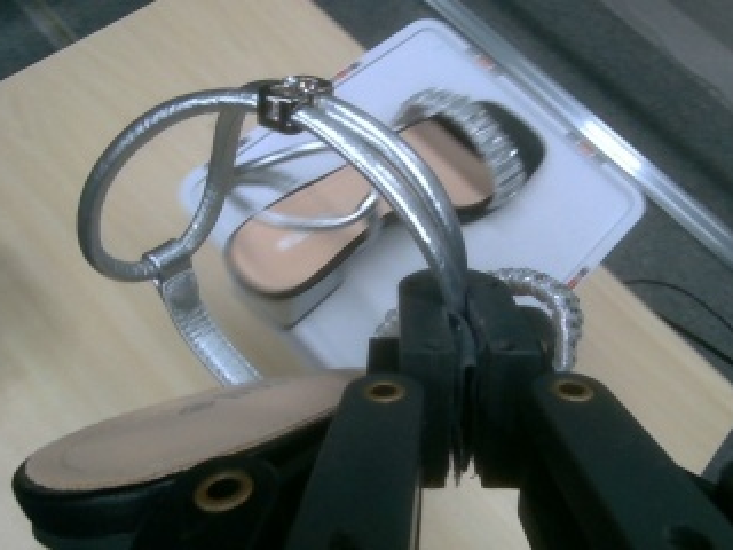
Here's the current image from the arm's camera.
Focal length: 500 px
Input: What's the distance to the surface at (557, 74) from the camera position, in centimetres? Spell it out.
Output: One hundred thirty-six centimetres
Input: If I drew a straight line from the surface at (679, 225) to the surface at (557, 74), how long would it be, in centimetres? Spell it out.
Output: Fifty-three centimetres
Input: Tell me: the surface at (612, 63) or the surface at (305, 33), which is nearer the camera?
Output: The surface at (305, 33)
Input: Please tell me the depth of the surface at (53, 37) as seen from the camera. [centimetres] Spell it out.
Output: One hundred thirty-three centimetres
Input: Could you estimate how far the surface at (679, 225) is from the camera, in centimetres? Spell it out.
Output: One hundred twenty-six centimetres
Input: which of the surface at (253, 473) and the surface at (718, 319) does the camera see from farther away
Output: The surface at (718, 319)
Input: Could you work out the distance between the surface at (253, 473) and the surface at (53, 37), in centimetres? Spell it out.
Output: One hundred sixty-two centimetres
